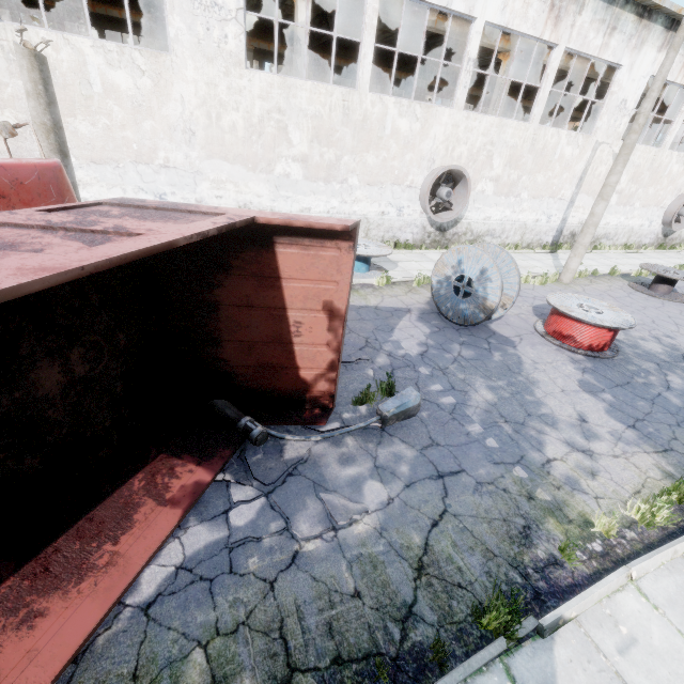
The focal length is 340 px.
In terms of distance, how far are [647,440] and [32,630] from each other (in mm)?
8691

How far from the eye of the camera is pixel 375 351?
25.1ft

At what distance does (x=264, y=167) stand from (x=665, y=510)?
1291cm

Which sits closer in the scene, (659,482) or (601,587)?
(601,587)

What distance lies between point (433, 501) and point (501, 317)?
7092 mm

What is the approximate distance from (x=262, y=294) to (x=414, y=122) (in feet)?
38.9

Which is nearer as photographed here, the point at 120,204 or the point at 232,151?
the point at 120,204

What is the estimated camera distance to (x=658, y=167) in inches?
742

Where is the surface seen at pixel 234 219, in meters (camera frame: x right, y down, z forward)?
(-1.09, -1.24, 3.46)

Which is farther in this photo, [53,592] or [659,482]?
[659,482]

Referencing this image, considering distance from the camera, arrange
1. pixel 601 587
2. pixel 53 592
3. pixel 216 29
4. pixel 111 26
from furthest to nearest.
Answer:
pixel 111 26
pixel 216 29
pixel 601 587
pixel 53 592

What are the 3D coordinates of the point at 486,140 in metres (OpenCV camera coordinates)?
(6.03, -8.39, 14.25)

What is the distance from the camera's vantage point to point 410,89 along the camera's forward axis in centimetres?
2911

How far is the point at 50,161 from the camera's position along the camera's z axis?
469 centimetres

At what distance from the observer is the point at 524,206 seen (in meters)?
16.8

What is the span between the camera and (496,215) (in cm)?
1642

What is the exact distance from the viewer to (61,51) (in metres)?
8.68

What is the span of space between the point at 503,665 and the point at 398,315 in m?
7.21

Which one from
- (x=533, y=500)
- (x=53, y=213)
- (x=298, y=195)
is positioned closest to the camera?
(x=53, y=213)

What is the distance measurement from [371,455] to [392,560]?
1465 mm

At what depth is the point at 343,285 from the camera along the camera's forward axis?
455 centimetres

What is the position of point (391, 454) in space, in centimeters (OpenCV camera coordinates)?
(75, 170, 515)

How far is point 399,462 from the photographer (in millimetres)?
5043
